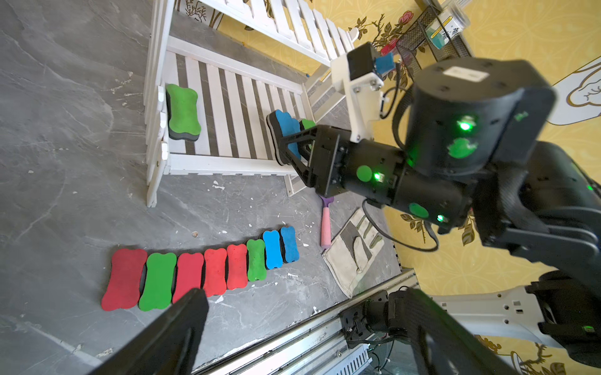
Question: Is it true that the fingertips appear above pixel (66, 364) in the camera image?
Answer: yes

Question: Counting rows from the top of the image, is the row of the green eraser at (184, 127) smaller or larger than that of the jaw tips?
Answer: smaller

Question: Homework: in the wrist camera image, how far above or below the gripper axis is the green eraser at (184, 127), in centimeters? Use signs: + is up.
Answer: 2.5

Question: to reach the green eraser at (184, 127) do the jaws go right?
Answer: no

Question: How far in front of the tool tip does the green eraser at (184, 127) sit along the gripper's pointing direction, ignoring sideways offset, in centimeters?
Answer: 20.9

